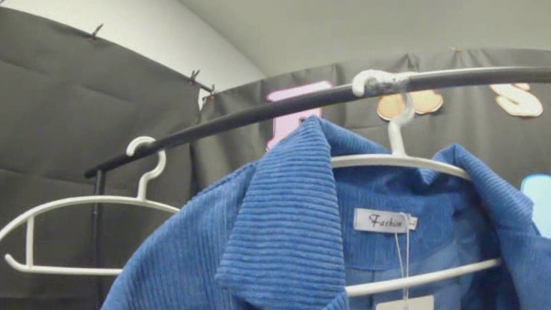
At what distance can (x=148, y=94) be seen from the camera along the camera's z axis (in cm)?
121.0

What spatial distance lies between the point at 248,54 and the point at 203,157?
188.5 centimetres

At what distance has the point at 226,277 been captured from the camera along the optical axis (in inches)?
4.77

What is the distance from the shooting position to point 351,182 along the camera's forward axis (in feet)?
0.658

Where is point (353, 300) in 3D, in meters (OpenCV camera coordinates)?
(0.054, 0.115, 0.177)

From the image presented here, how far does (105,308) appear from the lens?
12.0 cm

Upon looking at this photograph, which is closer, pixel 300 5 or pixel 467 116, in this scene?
pixel 467 116

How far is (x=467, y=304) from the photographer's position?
0.190 m

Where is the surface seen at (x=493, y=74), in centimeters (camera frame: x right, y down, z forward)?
(18.5, -9.3, 19.8)

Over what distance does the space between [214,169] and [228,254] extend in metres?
1.059

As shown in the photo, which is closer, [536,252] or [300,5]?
[536,252]

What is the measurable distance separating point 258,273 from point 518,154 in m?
0.908

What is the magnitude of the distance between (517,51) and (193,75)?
1.545m

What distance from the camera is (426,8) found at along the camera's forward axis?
194.2 centimetres

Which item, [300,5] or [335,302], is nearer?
[335,302]

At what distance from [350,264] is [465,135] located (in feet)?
2.727

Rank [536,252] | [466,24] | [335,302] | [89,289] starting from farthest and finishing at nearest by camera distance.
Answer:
[466,24] → [89,289] → [536,252] → [335,302]

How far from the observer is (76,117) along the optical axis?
2.917 feet

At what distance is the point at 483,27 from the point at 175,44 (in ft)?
8.100

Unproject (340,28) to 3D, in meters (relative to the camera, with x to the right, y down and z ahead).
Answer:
(0.539, -1.315, 2.381)

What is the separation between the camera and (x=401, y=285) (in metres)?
0.170

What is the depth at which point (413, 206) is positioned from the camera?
0.694 ft

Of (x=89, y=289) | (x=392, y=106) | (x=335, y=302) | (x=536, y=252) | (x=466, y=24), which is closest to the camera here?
(x=335, y=302)
